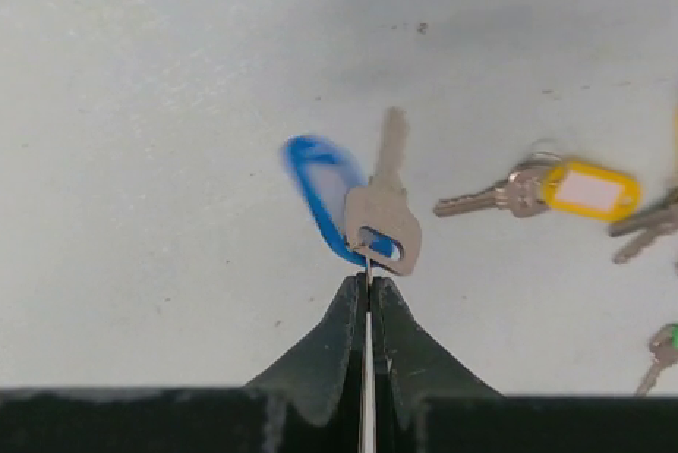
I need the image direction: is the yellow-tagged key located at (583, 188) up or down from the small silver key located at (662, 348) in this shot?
up
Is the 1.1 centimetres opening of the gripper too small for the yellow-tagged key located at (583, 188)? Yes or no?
yes
